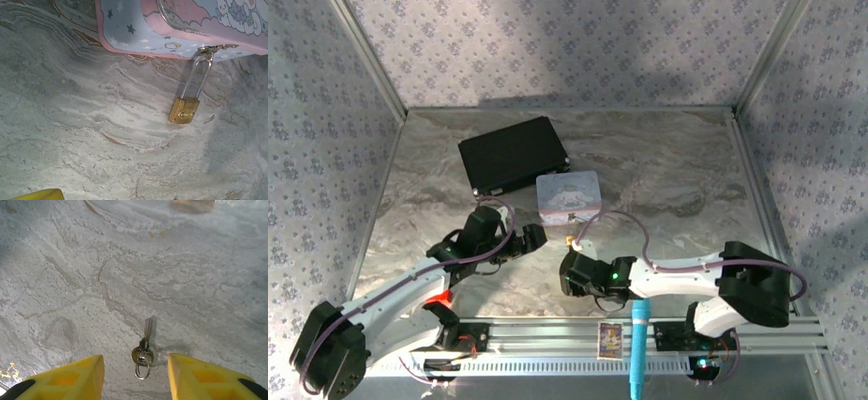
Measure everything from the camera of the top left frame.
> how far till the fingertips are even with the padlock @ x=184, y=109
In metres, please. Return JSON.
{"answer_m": 0.122}
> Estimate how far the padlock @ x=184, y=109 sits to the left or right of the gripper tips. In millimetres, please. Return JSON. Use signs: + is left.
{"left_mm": -16}
